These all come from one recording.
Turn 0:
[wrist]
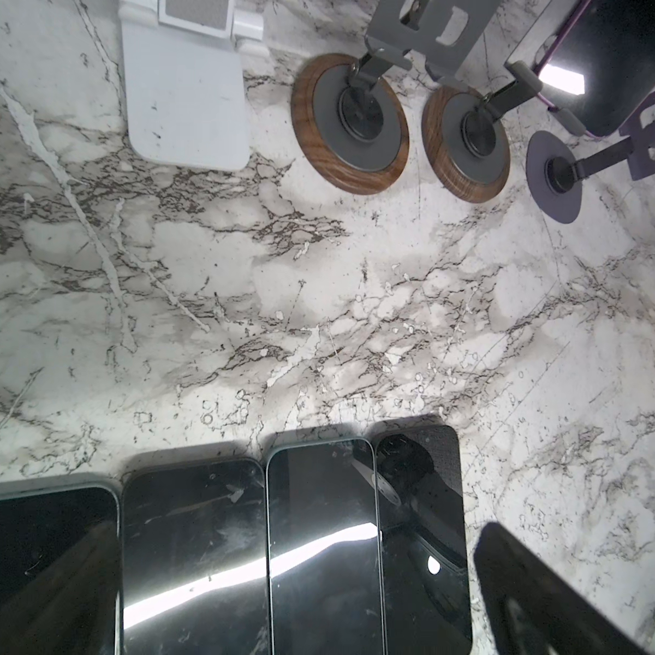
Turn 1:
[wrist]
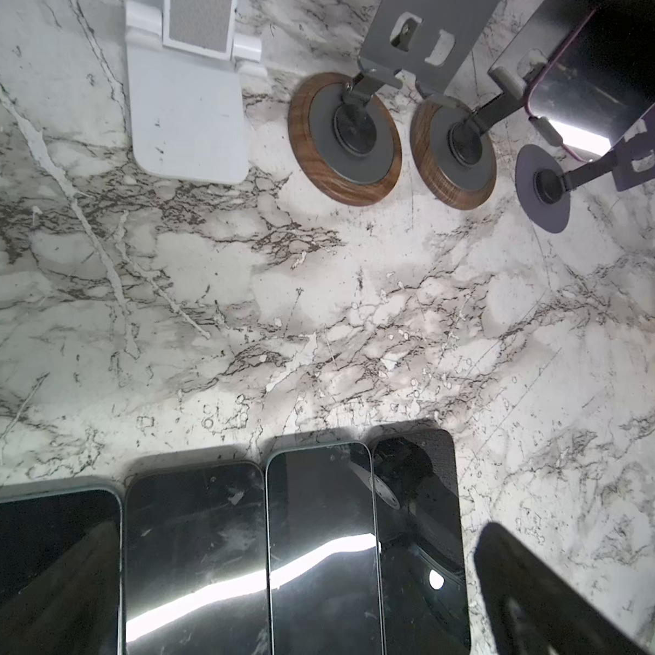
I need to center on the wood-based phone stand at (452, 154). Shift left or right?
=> right
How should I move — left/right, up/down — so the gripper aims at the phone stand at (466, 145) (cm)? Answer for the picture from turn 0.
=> right 13.8; up 8.4
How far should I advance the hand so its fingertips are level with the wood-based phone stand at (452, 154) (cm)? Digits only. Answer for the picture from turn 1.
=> 26.9
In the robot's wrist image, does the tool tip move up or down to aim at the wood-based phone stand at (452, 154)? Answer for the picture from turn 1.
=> up
